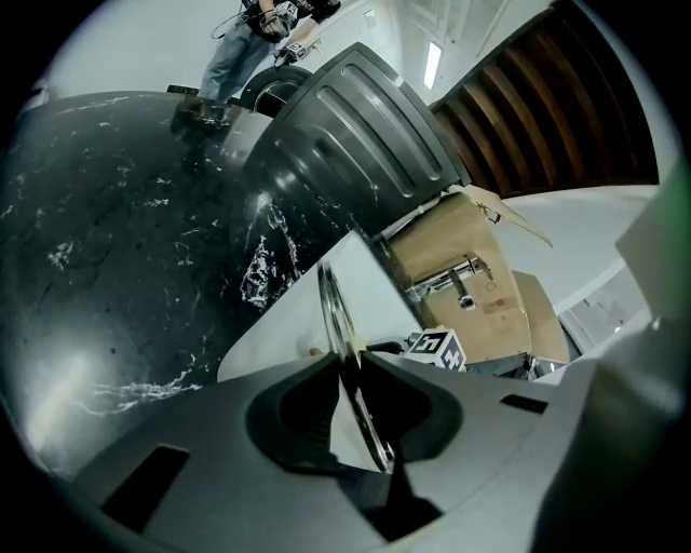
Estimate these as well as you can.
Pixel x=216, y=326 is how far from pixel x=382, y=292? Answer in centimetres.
32.6 centimetres
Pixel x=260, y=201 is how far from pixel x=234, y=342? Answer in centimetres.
11.8 centimetres
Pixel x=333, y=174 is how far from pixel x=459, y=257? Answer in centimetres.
35.5 centimetres
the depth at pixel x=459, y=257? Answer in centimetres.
35.0 centimetres
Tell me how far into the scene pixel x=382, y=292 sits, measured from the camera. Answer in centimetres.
35.8 centimetres
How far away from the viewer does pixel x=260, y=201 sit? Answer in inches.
5.1 inches
